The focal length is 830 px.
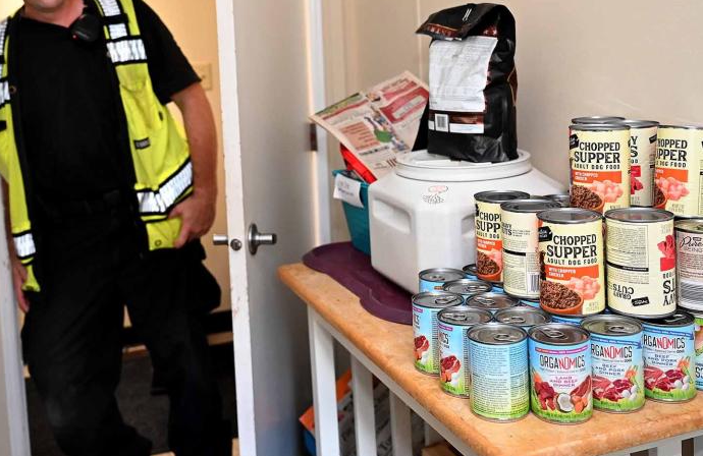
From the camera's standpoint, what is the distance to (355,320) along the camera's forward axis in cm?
128

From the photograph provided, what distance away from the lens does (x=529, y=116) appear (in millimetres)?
1523

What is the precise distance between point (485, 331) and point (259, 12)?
3.36 feet

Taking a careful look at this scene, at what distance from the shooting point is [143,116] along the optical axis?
2191 millimetres

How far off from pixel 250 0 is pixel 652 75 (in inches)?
32.4

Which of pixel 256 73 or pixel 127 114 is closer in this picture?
pixel 256 73

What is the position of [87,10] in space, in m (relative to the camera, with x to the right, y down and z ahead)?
(-0.72, -0.59, 2.24)

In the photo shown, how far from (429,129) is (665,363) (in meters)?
0.59

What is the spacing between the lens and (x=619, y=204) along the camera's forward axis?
1082 mm

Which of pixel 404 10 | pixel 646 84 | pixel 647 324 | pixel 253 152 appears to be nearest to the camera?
pixel 647 324

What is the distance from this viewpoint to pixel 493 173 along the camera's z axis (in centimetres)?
126

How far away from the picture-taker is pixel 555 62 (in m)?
1.41

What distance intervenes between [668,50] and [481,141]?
0.30 m

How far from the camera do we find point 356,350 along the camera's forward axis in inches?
52.8

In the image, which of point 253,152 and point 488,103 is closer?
point 488,103

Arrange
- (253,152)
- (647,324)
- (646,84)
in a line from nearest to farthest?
1. (647,324)
2. (646,84)
3. (253,152)

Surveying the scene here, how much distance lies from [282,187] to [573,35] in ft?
2.81

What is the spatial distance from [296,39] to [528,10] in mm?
846

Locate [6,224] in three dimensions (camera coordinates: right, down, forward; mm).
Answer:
(-958, -11, 2311)

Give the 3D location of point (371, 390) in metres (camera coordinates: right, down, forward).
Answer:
(0.04, 0.31, 1.61)

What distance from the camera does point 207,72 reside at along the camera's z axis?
3.53 metres

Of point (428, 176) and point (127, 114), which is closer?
point (428, 176)

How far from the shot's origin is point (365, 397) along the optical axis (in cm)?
159
